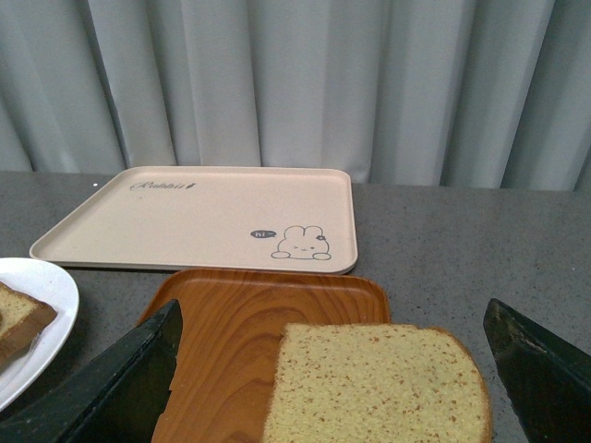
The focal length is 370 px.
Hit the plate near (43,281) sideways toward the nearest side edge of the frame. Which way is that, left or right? left
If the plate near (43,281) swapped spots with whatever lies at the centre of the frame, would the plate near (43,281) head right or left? right
